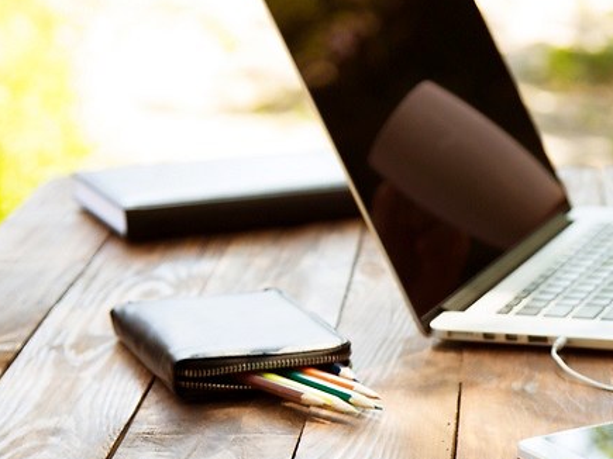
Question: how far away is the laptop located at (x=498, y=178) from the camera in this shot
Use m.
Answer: 1.45 m

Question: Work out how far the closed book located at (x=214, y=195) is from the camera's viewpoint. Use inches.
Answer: 59 in

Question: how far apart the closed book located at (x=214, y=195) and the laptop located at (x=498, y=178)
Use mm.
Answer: 199 mm

